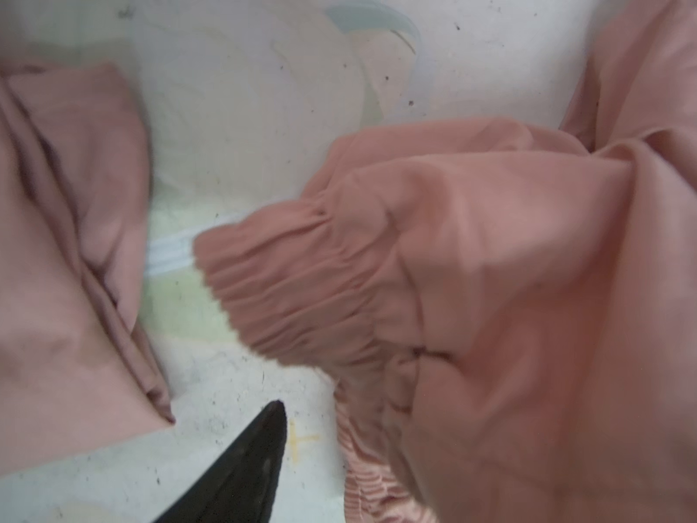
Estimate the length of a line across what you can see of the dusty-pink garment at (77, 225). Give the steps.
True size ≈ 17.7 cm
Edges: (77, 69), (77, 452)
Size in pixels = 452 − 69 = 383 px
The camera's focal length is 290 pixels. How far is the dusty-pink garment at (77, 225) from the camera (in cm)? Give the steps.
Distance from the camera = focal length × true size / size in pixels = 290 × 17.7 / 383 = 13.4 cm
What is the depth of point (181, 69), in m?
0.158
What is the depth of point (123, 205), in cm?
15.4
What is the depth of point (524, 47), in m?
0.186
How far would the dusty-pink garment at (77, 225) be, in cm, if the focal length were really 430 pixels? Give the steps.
Distance from the camera = focal length × true size / size in pixels = 430 × 17.7 / 383 = 19.9 cm
